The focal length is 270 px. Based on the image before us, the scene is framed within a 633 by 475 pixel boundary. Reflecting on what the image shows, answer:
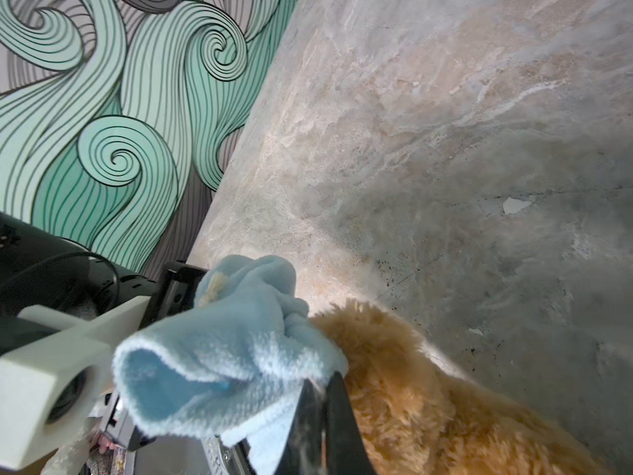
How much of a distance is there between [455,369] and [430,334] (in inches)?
1.35

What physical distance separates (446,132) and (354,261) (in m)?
0.18

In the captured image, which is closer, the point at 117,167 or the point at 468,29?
the point at 468,29

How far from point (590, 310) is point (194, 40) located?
714 millimetres

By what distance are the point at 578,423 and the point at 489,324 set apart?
0.08 meters

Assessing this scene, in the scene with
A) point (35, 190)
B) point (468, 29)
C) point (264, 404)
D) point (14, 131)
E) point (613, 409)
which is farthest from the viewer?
point (35, 190)

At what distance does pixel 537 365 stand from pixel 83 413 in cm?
28.7

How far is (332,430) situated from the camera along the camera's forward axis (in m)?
0.07

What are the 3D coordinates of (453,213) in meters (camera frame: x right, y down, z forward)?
(0.143, -0.023, 0.273)

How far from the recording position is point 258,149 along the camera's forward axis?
0.56 metres

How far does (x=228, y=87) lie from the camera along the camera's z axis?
2.015 ft

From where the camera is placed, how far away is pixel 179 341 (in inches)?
3.31

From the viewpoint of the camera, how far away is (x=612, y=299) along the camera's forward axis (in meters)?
0.19

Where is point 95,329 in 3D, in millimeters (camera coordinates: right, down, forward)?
(-100, 39, 124)

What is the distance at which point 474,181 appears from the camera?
266 mm

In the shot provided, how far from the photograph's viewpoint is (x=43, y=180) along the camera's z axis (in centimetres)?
50.3

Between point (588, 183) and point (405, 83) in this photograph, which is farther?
point (405, 83)

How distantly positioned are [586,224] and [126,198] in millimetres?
737

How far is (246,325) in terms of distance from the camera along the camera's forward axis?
0.315 feet

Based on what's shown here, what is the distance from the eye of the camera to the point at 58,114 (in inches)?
18.83

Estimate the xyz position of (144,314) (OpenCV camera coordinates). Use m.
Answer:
(-0.105, 0.044, 0.167)

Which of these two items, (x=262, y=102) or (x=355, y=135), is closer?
(x=355, y=135)

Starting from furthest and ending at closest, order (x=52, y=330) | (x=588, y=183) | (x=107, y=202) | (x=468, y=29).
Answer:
(x=107, y=202) → (x=468, y=29) → (x=588, y=183) → (x=52, y=330)
